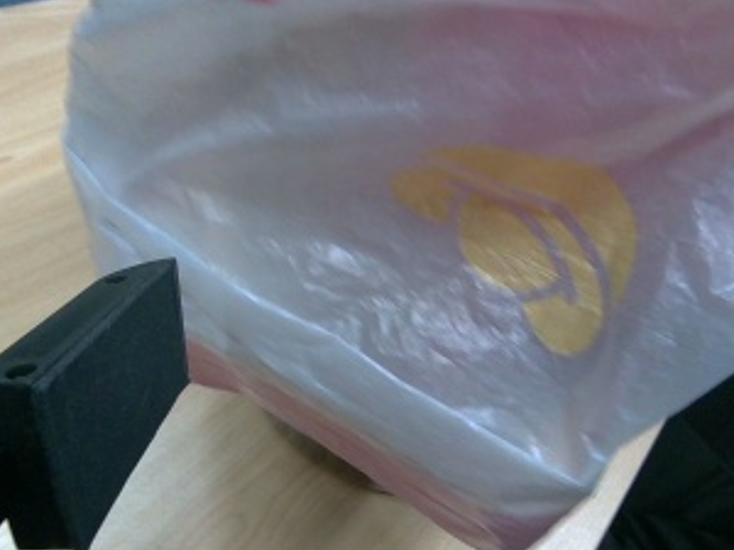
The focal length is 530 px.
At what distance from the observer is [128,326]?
7.7cm

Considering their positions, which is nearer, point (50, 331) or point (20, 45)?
point (50, 331)

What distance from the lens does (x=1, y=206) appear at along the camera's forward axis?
31.9 centimetres

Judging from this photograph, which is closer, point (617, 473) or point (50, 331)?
point (50, 331)

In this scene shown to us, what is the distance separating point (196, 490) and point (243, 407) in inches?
1.70

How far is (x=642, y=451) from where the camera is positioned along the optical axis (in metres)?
0.28

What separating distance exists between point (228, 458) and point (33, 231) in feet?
0.61

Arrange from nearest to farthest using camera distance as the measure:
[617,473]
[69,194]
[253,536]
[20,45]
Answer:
[253,536]
[617,473]
[69,194]
[20,45]

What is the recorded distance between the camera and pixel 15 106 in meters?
0.38

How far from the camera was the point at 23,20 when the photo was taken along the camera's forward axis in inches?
17.87

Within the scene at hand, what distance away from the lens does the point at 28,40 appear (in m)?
0.44

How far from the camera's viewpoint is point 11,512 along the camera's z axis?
6.3cm

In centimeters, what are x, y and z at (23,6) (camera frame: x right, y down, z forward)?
(-30.7, -24.1, 47.0)

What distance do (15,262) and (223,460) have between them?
168 mm

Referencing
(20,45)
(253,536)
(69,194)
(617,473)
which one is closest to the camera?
(253,536)

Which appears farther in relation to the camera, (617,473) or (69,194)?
(69,194)

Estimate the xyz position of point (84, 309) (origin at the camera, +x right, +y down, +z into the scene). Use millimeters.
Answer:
(-40, 5, 75)

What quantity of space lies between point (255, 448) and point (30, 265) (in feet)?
0.55

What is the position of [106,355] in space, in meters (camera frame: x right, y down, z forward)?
(-0.035, 0.011, 0.072)

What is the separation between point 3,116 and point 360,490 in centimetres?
35.4

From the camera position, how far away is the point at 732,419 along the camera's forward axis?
0.08 meters

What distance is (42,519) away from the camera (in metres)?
0.06

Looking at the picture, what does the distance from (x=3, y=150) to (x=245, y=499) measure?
286mm
